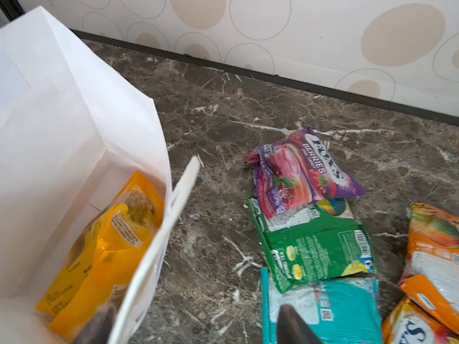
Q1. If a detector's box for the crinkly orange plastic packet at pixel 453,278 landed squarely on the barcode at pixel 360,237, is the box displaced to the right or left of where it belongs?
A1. left

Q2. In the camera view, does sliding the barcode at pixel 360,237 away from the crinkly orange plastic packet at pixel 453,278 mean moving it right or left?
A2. left

